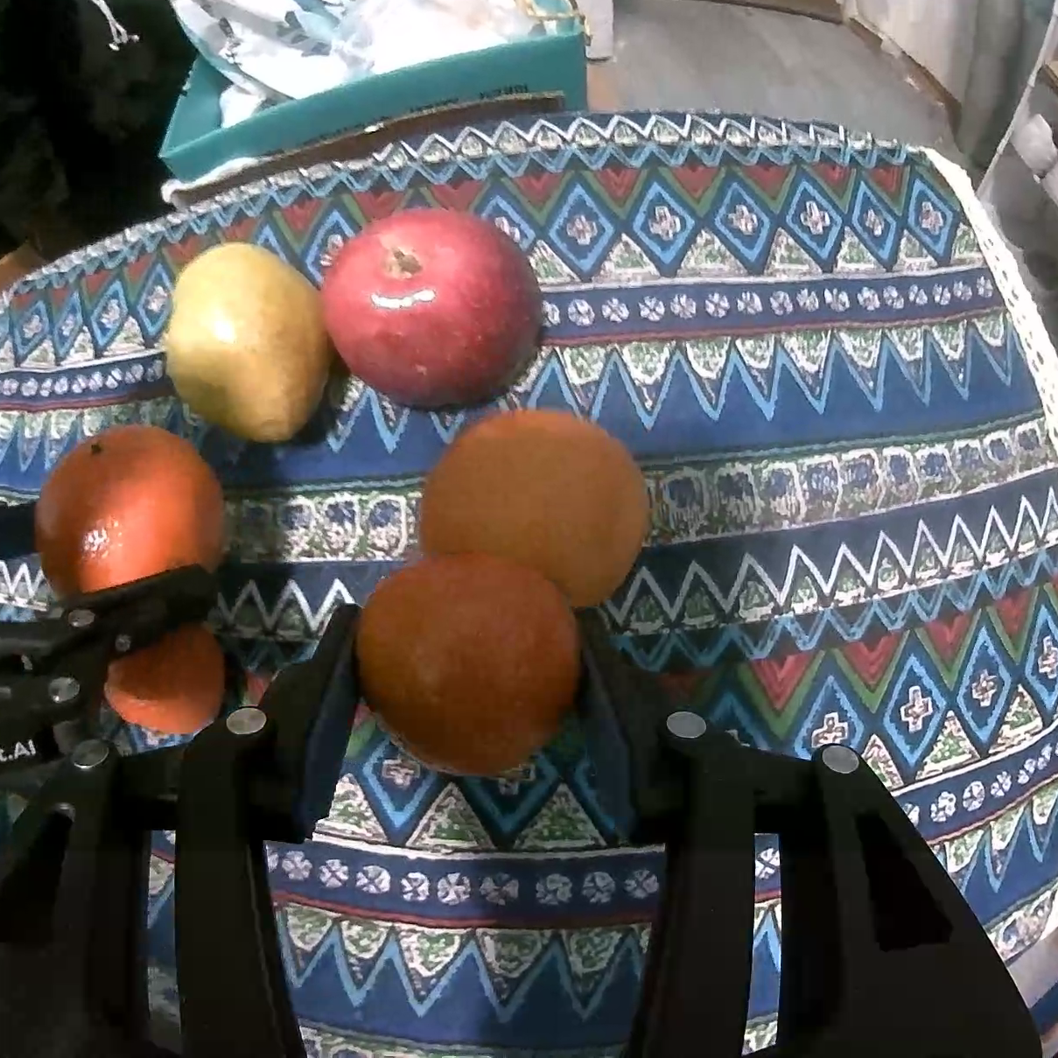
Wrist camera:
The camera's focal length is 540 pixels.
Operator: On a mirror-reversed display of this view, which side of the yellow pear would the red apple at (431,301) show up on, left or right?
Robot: left
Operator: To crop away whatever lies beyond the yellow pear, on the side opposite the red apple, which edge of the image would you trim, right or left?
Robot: left
